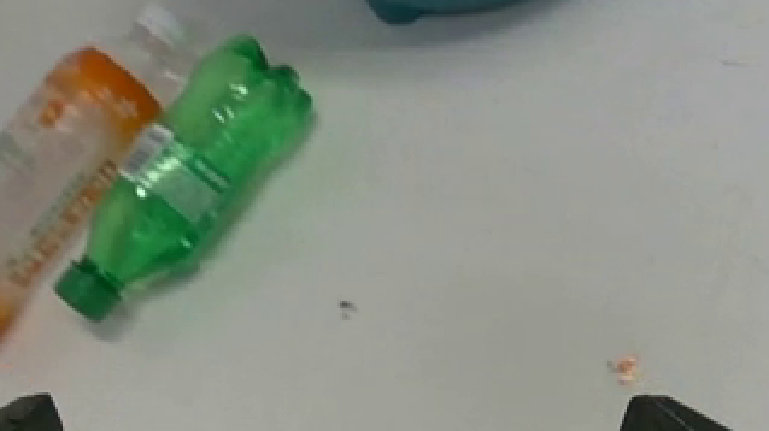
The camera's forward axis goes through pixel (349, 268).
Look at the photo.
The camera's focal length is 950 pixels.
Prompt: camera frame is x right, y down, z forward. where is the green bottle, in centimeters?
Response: (-7.2, -4.8, 44.9)

